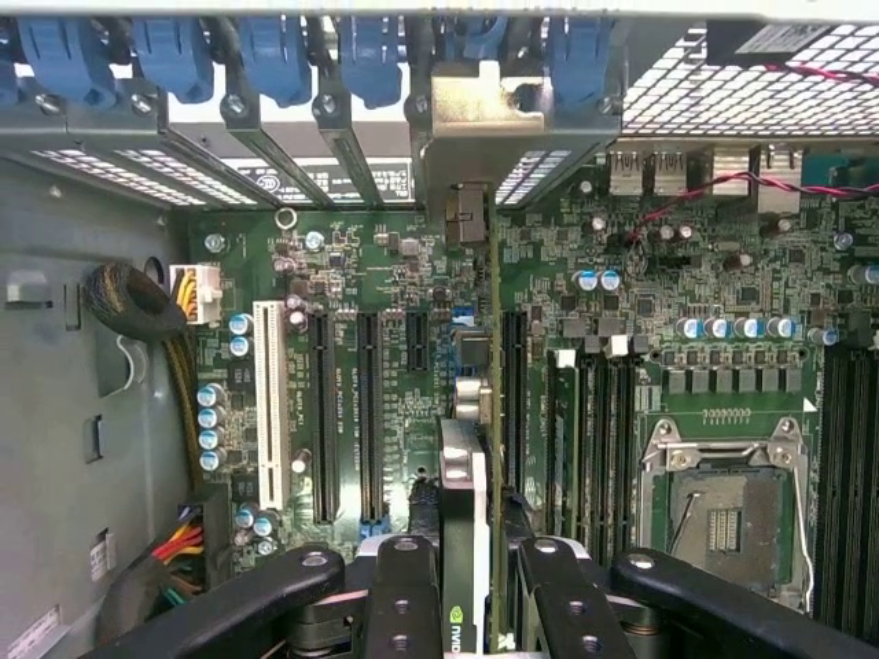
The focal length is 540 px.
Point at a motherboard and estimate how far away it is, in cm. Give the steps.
Pixel: (664, 346)
Edges: (198, 351), (822, 395)
Span in the image = √((822 − 198)² + (395 − 351)²) = 626 px
Physical span ≈ 27.4 cm
Distance = focal length × physical span / span in the image = 540 × 27.4 / 626 = 23.6 cm
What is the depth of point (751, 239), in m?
0.233
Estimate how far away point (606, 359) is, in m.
0.229
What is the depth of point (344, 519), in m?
0.236
